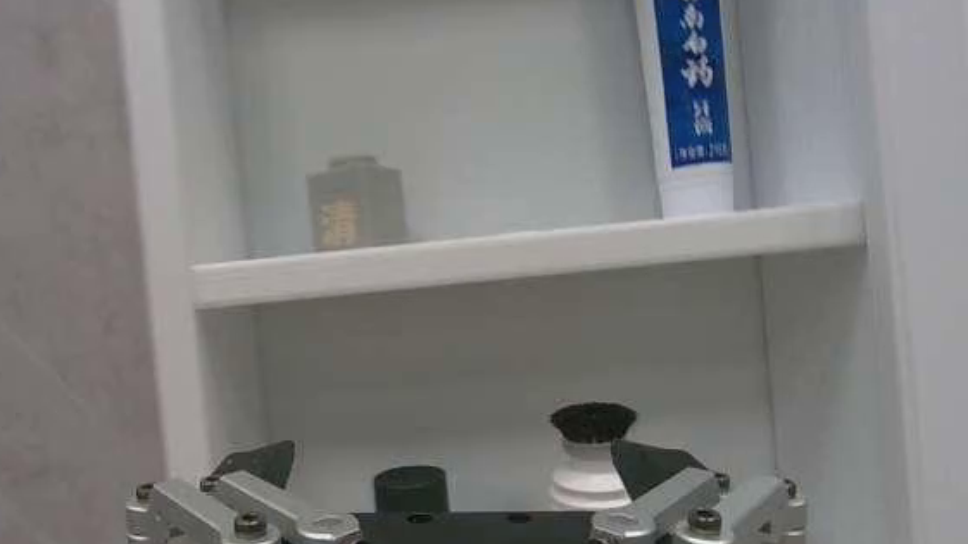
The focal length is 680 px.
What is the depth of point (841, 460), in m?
0.293
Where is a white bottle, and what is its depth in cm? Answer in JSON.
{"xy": [585, 482], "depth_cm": 27.7}
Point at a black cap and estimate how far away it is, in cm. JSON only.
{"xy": [402, 487], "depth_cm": 29.9}
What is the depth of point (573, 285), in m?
0.360
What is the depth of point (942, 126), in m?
0.243
